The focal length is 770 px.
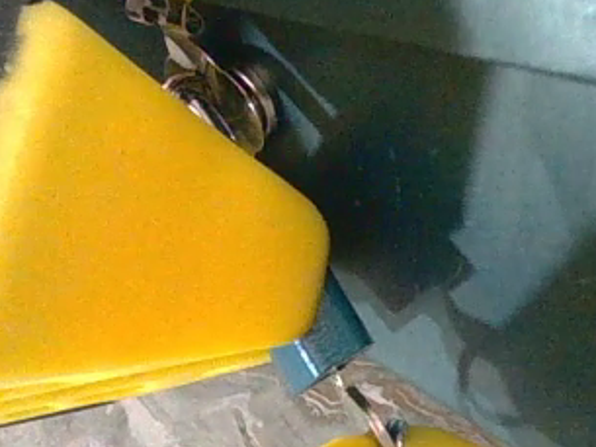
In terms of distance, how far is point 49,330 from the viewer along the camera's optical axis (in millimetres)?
67

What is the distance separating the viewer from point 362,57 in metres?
0.079

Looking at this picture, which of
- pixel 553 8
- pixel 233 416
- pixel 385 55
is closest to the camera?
pixel 553 8

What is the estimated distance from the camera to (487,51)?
0.060 m

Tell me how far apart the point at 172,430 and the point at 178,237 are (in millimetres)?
145

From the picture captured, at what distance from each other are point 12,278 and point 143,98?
0.020 meters

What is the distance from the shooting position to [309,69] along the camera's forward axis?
0.087 m

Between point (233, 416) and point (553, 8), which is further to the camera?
point (233, 416)

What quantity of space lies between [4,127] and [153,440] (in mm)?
159

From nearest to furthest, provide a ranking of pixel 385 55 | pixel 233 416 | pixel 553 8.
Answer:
pixel 553 8, pixel 385 55, pixel 233 416

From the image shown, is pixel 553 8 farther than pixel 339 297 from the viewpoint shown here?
No

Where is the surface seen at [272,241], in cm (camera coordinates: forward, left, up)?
(8.2, 0.2, -0.2)

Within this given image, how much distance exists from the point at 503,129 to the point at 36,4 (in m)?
0.044

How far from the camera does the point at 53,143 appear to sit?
68 mm

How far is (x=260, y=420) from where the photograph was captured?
0.195 m

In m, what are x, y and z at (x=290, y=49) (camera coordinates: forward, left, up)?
(0.088, 0.001, 0.020)

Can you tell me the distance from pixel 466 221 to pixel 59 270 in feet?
0.131

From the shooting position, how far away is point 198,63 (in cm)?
9.9

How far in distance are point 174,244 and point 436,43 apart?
0.102 feet

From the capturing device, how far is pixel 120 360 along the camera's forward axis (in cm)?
7.2

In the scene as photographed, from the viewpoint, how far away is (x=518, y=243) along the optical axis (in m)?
0.075

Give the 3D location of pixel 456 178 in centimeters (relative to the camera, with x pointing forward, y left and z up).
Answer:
(7.8, -1.6, 0.5)
